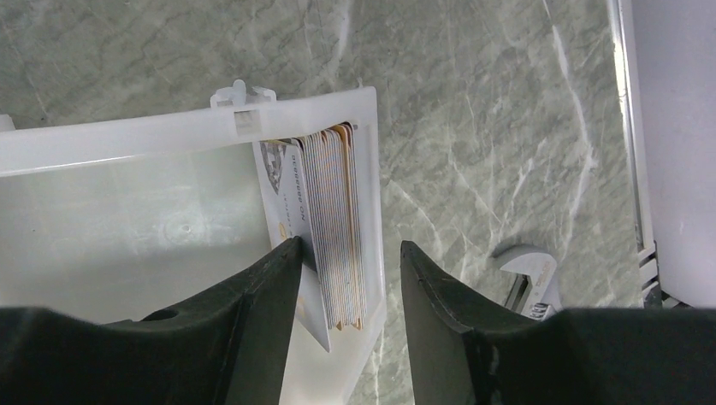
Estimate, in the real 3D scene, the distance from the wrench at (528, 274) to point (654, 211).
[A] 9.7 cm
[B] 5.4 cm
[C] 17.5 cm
[C] 17.5 cm
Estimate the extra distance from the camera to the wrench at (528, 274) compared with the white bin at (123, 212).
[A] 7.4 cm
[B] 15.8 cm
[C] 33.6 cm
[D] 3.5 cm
[A] 7.4 cm
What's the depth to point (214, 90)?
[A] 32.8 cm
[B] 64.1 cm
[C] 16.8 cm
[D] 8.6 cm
[C] 16.8 cm
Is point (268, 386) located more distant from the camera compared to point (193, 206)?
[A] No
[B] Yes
[A] No
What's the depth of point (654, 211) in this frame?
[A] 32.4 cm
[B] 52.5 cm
[A] 32.4 cm
